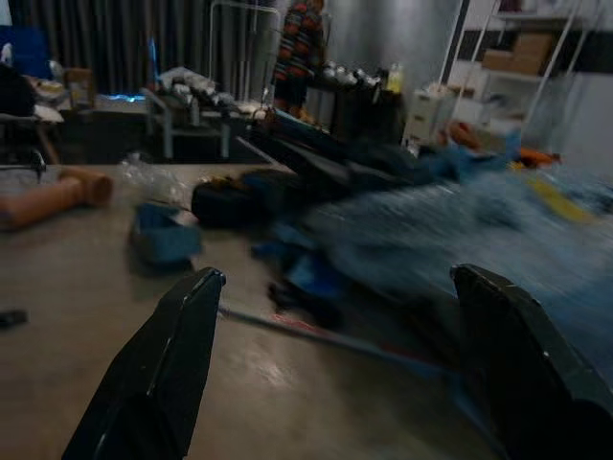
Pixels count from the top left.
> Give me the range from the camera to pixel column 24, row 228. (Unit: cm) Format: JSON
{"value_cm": 39.1}
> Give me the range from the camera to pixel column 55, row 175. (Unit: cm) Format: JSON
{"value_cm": 49.4}
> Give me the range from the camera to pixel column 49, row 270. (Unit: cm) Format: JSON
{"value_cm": 33.3}
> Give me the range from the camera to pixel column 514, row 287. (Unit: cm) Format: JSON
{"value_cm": 8.6}
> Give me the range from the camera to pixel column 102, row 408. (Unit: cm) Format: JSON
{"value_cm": 6.4}
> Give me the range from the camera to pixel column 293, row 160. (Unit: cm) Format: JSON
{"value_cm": 38.9}
